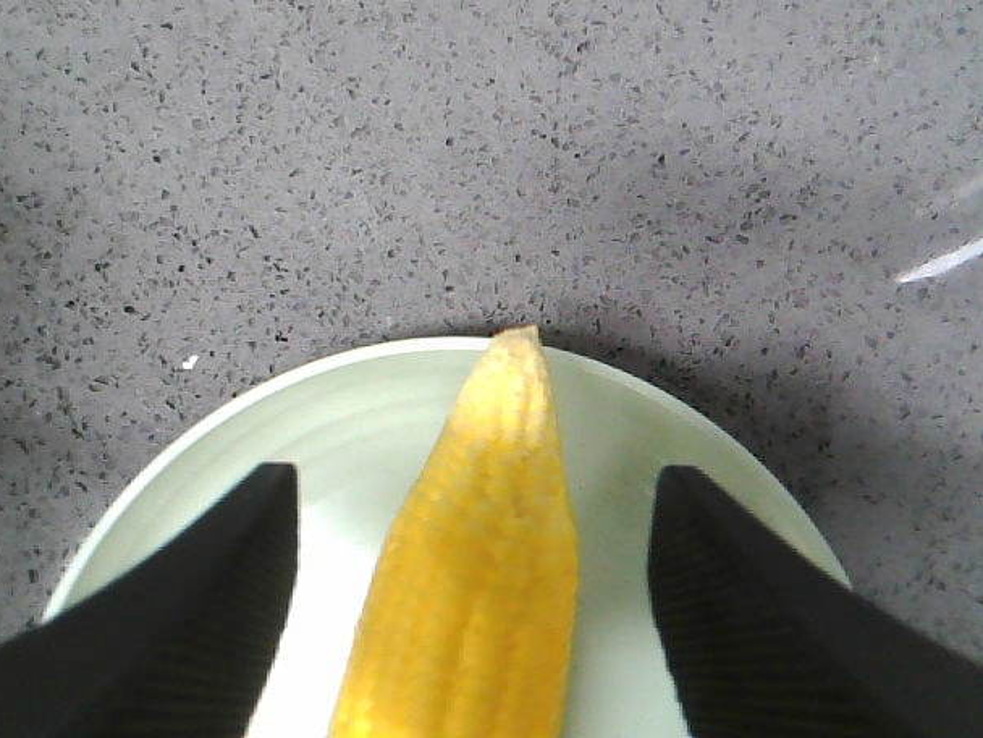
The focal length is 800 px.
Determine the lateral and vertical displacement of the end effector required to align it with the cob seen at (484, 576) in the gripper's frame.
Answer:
Go 1 mm right and 22 mm down.
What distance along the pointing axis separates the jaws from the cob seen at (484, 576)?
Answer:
That'd be 16 mm.
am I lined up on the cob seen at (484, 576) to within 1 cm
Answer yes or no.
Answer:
No.
